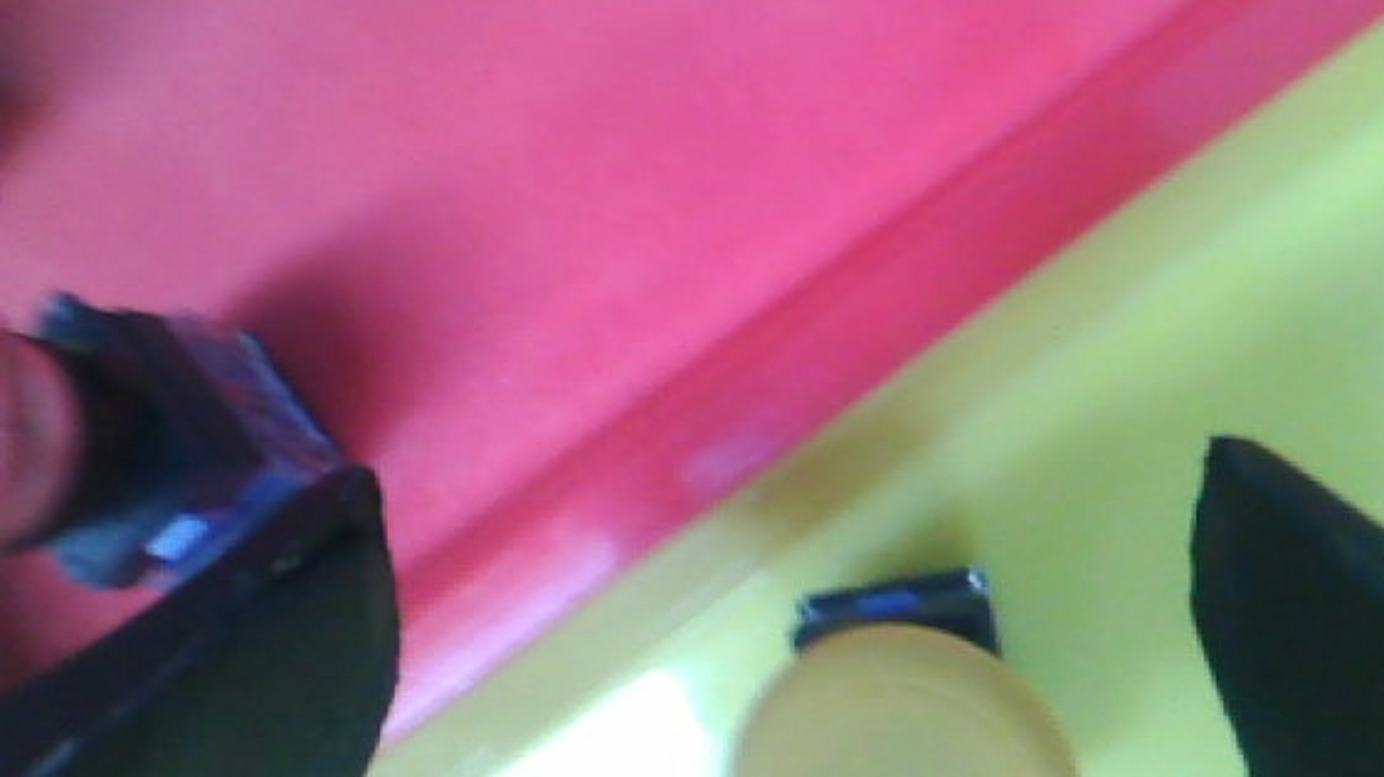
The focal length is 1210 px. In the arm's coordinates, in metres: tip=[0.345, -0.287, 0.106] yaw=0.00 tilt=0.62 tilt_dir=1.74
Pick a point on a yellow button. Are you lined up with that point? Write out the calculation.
Yellow button: pixel (906, 733)
Spot straight below the gripper: (876, 541)
Gap right in the image ~ 0.007 m
Gap up in the image ~ -0.019 m
Image right, in the arm's axes = (cos(yaw), sin(yaw)) = (cos(0.00), sin(0.00)) = (1.000, 0.000)
Image up, in the arm's axes = (-sin(yaw), cos(yaw)) = (0.000, 1.000)
Move = gap right * image right + gap up * image up = 0.007 * (1.000, 0.000) + (-0.019) * (0.000, 1.000) = (0.007, -0.019) m
Goal = tip + move = (0.345, -0.287) + (0.007, -0.019) = (0.352, -0.306) m
Distance to move = sqrt(0.007**2 + (-0.019)**2) = 0.02025 m
Lined up (within 0.02 m)? 0.02025 >= 0.02, so no
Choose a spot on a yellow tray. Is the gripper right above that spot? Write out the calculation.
Yellow tray: pixel (1382, 272)
Spot straight below the gripper: (876, 541)
Gap right in the image ~ 0.084 m
Gap up in the image ~ 0.041 m
Image right, in the arm's axes = (cos(yaw), sin(yaw)) = (cos(0.00), sin(0.00)) = (1.000, 0.000)
Image up, in the arm's axes = (-sin(yaw), cos(yaw)) = (0.000, 1.000)
Move = gap right * image right + gap up * image up = 0.084 * (1.000, 0.000) + 0.041 * (0.000, 1.000) = (0.084, 0.041) m
Goal = tip + move = (0.345, -0.287) + (0.084, 0.041) = (0.429, -0.246) m
Distance to move = sqrt(0.084**2 + 0.041**2) = 0.093 m
Lined up (within 0.02 m)? 0.093 >= 0.02, so no
